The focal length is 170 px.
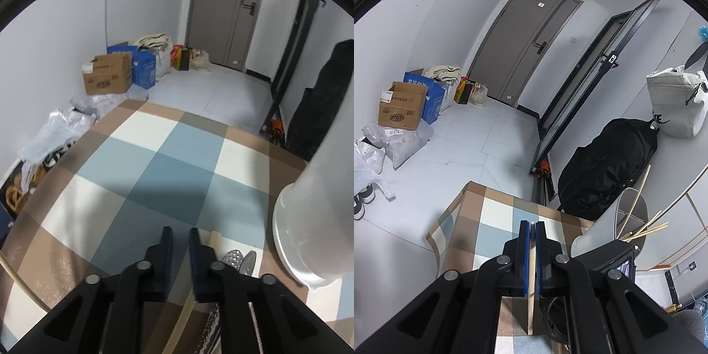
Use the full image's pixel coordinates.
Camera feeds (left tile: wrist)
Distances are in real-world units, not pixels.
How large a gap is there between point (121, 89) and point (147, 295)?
997 mm

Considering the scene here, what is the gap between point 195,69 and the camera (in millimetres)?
1560

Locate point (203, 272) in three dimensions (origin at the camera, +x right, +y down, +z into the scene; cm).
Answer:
(1.3, 4.7, 7.4)

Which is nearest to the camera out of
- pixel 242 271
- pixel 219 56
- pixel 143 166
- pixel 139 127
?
pixel 242 271

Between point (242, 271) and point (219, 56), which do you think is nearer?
point (242, 271)

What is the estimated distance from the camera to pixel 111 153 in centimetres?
17.0

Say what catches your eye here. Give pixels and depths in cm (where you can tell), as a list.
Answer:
- pale wooden stick (181,321): 8.4 cm
- holder (340,190)
- checked cloth (168,169): 16.4 cm

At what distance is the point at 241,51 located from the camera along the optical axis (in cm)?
161.6

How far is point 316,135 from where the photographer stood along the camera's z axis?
0.29m

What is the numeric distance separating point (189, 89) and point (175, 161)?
4.088 feet

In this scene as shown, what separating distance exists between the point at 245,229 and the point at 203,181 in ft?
0.20

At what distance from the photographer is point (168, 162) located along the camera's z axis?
0.555 ft

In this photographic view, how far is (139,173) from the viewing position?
15.8cm

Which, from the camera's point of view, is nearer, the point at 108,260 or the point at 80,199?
the point at 108,260

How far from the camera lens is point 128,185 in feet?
0.49

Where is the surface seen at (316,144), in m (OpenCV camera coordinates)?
(0.330, -0.086, 0.290)

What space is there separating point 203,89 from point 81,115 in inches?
37.30

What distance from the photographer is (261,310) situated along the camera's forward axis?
4.7cm
